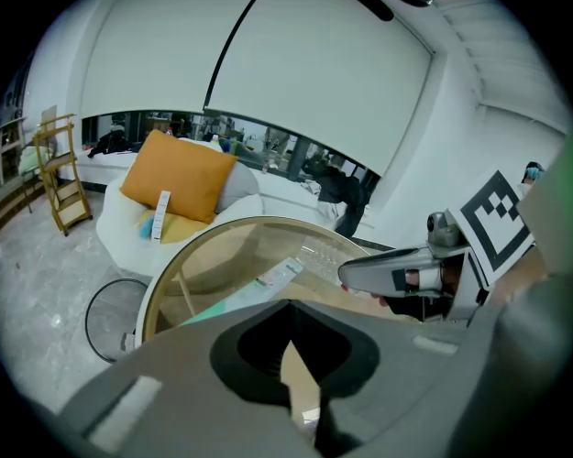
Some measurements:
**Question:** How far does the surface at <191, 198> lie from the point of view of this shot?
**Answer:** 560 millimetres

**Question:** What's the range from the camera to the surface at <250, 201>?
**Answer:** 696 millimetres

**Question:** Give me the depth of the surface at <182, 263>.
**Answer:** 211 millimetres

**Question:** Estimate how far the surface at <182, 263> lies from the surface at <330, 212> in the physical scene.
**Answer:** 1067 millimetres

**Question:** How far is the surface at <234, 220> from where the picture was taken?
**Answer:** 347 millimetres

